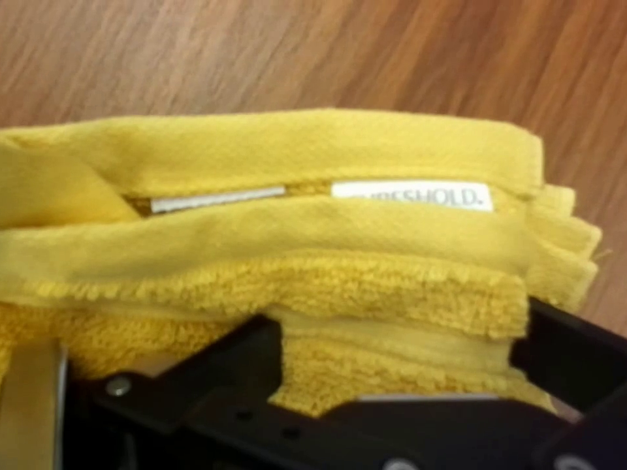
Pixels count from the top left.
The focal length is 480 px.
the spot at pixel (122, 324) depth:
121 mm
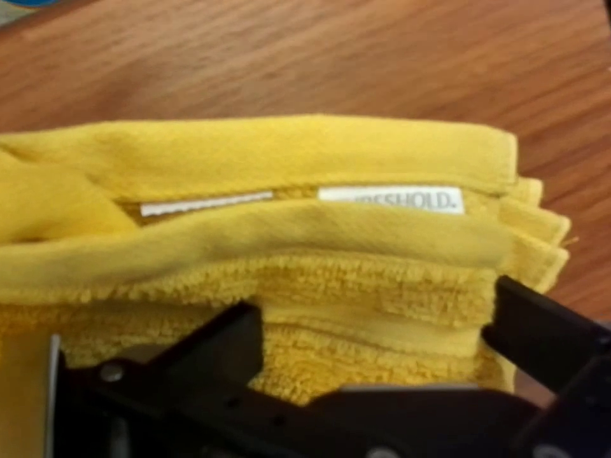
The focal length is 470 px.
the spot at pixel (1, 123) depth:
127 mm
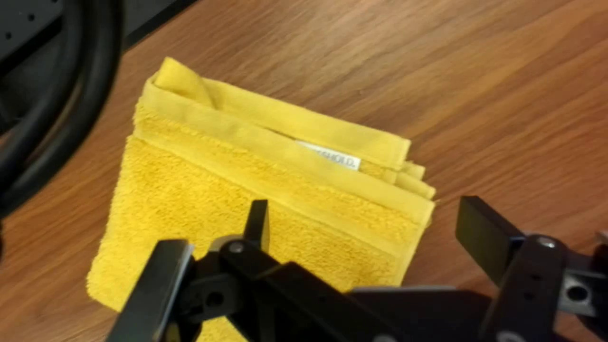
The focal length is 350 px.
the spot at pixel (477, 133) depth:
217 mm
